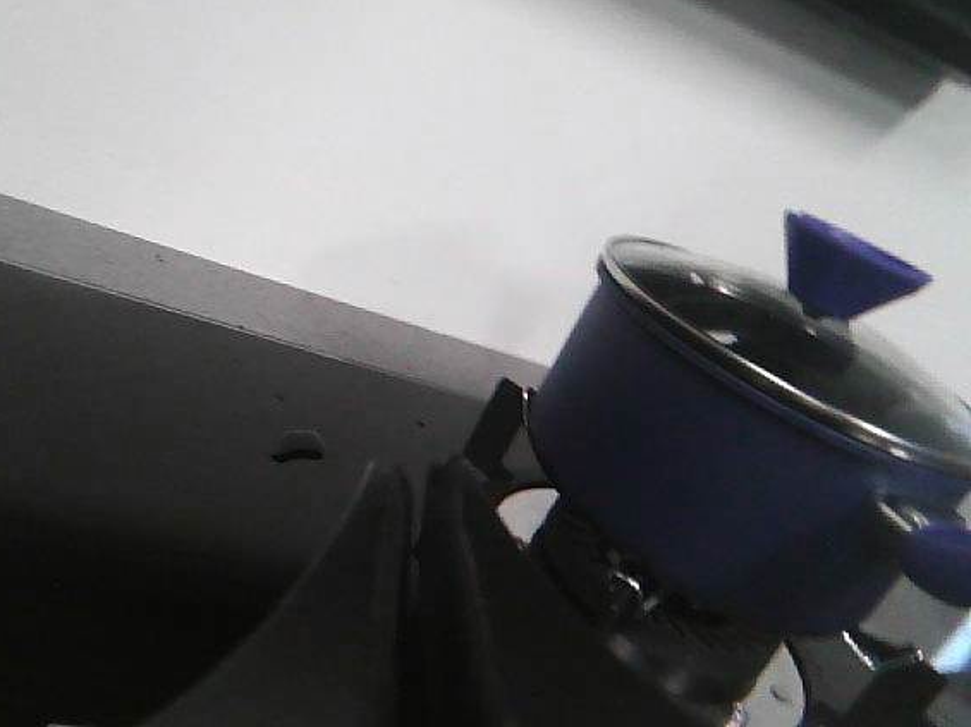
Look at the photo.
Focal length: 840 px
how far do I still have to push forward to be even with the blue lid knob seen at (x=842, y=275)
In millimeters, please.
Answer: 200
Which way is the blue lid knob seen at (x=842, y=275), left or right of the gripper jaws?
Answer: right
